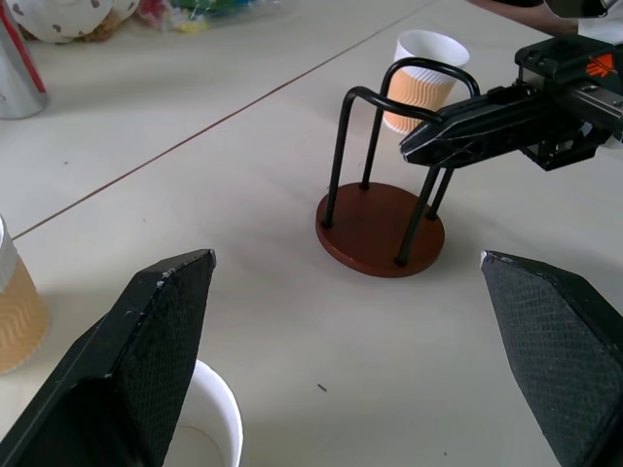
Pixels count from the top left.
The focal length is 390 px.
Identify whichever of pixel x=464, y=145 and pixel x=287, y=179 lies farther from the camera.
pixel x=287, y=179

Which is closer to the camera if you compare pixel x=143, y=440 and pixel x=412, y=287?
pixel x=143, y=440

Estimate how far from the lens pixel x=302, y=176 is. (in centimeters)
35.0 cm

